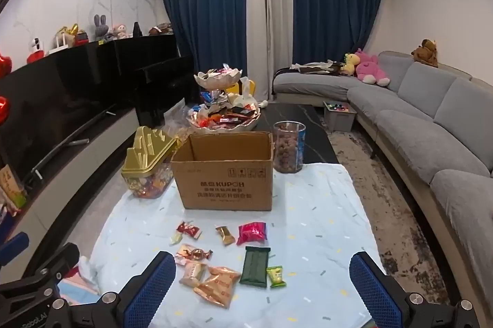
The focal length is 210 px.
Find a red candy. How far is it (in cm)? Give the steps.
Position in the image: (253, 231)
Edge pixels: (239, 234), (265, 231)
Span in pixels = sqrt((265 - 239)**2 + (234 - 231)**2) = 26 px
Real span ~ 5.8 cm
Depth = focal length * real span / span in pixels = 210 * 5.8 / 26 = 46.8 cm
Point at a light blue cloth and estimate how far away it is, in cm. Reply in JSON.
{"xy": [318, 222], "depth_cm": 50.1}
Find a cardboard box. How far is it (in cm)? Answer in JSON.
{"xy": [222, 171], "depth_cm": 46.0}
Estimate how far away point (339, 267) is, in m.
0.400
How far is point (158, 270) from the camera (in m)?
0.086
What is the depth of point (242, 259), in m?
0.429
